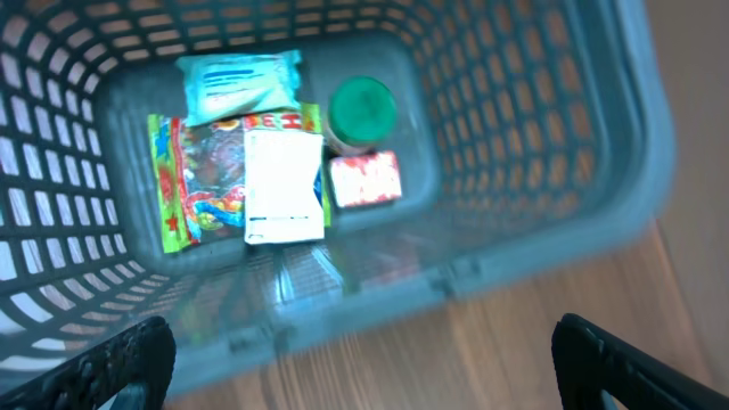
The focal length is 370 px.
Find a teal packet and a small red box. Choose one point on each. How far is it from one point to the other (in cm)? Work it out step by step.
Teal packet: at (238, 83), depth ≈ 37.8 cm
Small red box: at (365, 180), depth ≈ 41.2 cm
Difference in the image plane ≈ 16.2 cm
Depth difference = 41.2 - 37.8 = 3.4 cm
Total distance = sqrt(difference in the image plane^2 + depth difference^2) = sqrt(16.2^2 + 3.4^2) = 16.6 cm
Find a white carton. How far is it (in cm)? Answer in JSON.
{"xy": [283, 186], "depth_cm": 37.3}
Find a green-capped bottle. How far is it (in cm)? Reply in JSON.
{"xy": [363, 108], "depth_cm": 36.0}
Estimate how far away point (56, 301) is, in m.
0.240
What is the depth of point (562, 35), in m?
0.265
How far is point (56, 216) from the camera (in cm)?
27.5
